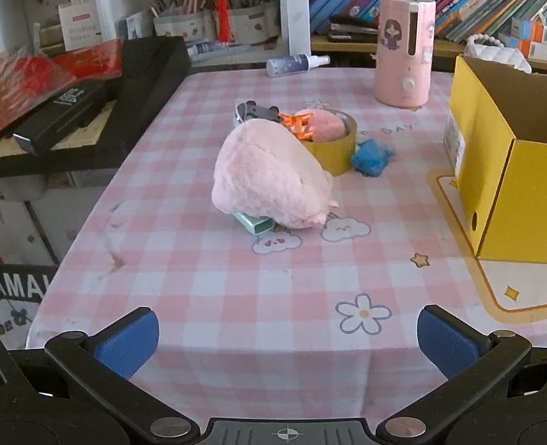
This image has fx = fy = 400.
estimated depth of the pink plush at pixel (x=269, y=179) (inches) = 12
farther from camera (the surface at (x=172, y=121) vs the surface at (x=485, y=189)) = surface at (x=172, y=121)
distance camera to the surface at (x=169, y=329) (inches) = 11
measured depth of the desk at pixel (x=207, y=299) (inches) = 12
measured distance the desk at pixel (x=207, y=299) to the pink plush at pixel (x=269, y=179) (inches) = 4
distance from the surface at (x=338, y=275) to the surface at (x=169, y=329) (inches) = 5
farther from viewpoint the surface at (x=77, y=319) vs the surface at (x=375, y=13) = surface at (x=375, y=13)
